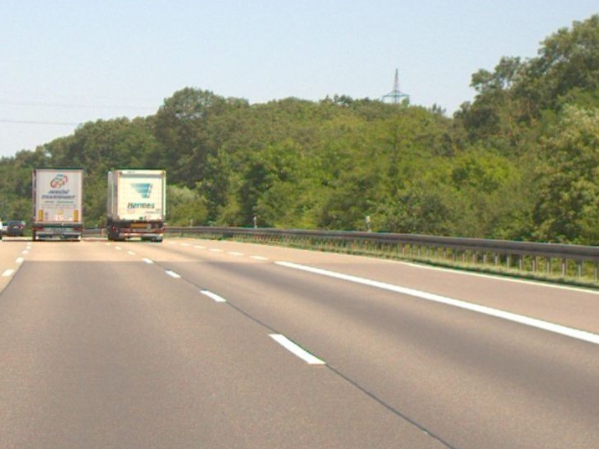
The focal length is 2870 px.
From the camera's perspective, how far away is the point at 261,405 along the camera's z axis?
21274 mm

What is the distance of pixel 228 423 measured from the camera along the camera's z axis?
780 inches

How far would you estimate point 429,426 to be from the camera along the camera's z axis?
19.8 meters

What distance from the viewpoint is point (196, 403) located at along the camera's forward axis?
70.7ft

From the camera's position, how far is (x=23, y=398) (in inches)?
866

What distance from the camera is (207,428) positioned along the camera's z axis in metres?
19.3

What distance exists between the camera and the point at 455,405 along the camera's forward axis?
21803 millimetres

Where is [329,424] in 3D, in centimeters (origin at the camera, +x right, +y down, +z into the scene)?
(20, 137, 1983)

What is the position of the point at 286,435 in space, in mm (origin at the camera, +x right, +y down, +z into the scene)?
(-83, 1378, 18857)

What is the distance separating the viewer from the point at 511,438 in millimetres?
18797

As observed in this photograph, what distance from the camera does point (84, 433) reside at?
61.6 ft
